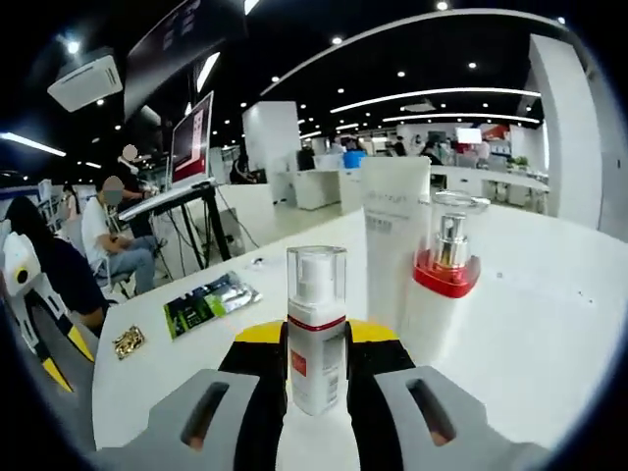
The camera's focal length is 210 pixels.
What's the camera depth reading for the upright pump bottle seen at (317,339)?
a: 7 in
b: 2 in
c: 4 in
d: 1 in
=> c
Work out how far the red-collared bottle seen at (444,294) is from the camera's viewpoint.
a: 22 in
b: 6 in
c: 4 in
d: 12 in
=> c
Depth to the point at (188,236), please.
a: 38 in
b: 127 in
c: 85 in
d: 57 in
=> d
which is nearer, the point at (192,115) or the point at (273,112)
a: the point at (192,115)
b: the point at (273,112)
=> a
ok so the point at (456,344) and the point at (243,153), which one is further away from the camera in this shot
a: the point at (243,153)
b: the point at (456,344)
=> a
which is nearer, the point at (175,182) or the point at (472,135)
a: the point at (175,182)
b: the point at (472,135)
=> a
